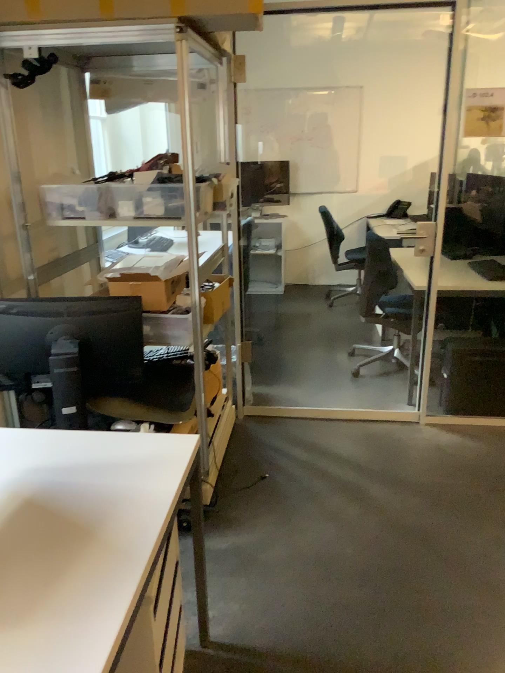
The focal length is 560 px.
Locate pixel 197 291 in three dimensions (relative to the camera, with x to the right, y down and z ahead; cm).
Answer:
(-24, -16, 246)

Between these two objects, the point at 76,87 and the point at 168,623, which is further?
the point at 76,87

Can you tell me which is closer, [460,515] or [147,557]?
[147,557]

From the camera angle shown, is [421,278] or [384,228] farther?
[384,228]

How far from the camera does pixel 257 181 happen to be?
9.36 feet

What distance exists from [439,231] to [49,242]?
70.7 inches

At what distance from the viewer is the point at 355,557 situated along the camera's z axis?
6.90 feet

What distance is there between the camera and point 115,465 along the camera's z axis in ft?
4.55

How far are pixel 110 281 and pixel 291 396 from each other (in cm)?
148

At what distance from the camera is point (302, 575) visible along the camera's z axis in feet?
6.61

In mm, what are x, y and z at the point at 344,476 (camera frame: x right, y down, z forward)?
(439, 692, 2633)

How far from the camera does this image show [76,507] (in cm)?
124

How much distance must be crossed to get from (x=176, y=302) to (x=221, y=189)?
54 centimetres

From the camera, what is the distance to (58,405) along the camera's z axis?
207 centimetres

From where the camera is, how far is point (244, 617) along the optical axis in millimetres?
1836

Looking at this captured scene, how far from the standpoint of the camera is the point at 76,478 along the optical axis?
1339mm

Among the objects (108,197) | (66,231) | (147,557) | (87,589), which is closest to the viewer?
(87,589)

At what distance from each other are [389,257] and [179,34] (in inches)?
73.6

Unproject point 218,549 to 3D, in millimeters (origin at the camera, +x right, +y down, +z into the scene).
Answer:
(-128, 853, 2160)

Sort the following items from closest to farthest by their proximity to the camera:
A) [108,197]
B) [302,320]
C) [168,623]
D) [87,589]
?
[87,589] < [168,623] < [108,197] < [302,320]

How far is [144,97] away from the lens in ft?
8.96

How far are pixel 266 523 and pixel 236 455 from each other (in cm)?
57

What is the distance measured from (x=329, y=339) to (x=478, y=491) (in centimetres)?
205
